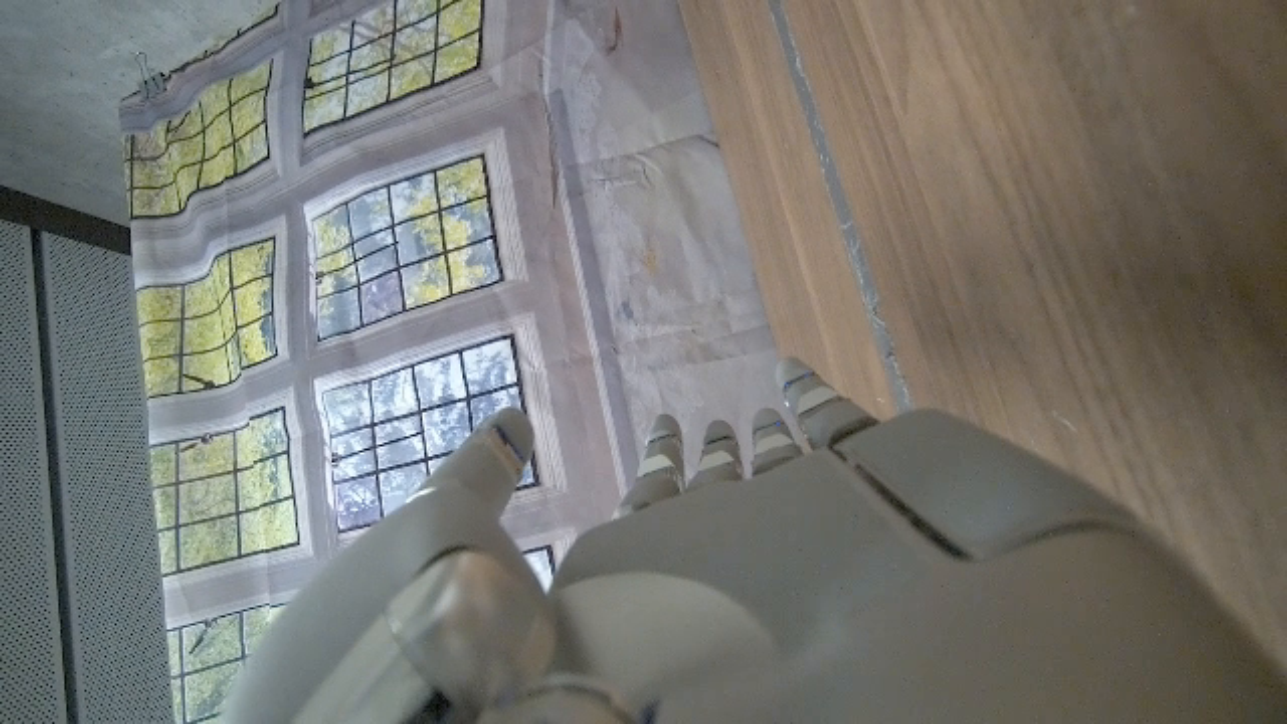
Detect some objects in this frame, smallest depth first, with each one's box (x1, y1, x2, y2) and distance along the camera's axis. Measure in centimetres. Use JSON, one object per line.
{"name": "window print fabric backdrop", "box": [123, 0, 770, 722], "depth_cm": 61.2}
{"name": "metal clip", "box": [135, 52, 165, 101], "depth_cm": 78.1}

